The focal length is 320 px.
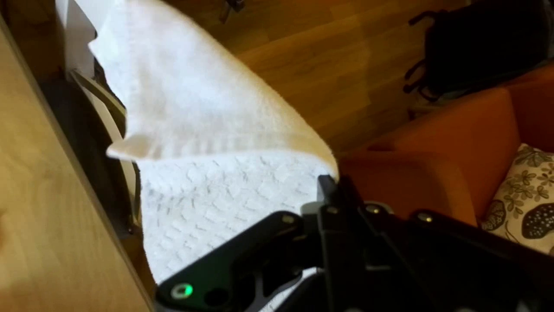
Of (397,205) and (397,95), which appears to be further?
(397,95)

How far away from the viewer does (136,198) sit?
1.964ft

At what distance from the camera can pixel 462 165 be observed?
3.274 ft

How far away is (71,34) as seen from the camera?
0.44 metres

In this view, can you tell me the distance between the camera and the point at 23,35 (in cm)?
97.4

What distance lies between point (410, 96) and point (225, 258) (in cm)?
157.8

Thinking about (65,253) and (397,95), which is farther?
(397,95)

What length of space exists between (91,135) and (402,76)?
1325 mm

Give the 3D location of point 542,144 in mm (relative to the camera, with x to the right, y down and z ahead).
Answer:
(877, -45, 1061)

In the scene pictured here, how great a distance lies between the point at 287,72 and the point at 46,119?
99.7 centimetres

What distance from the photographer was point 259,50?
1.23 metres

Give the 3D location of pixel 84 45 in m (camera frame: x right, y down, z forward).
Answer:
(-0.298, -0.171, 0.485)

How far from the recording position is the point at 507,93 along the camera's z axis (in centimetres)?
109.5

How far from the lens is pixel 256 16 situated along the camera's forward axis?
4.005ft

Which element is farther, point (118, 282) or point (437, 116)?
point (437, 116)

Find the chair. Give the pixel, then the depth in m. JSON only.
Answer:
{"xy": [78, 39], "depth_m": 0.464}

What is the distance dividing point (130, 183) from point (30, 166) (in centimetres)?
22.8

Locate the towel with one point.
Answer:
(207, 108)

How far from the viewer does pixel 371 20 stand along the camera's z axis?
140.9cm
